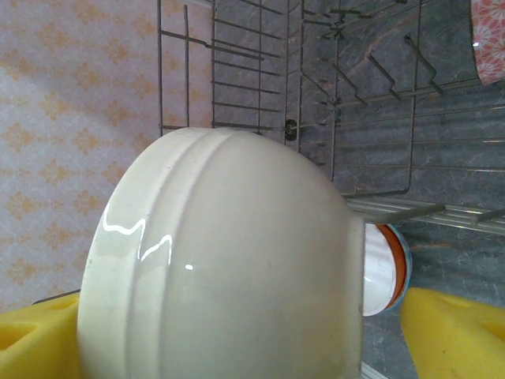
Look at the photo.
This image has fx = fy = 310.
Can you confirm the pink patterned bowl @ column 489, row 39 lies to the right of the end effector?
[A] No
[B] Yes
[B]

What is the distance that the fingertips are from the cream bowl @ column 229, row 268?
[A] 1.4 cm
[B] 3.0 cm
[B]

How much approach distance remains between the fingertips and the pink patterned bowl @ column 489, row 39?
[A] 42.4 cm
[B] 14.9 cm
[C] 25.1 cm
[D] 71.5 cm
[B]

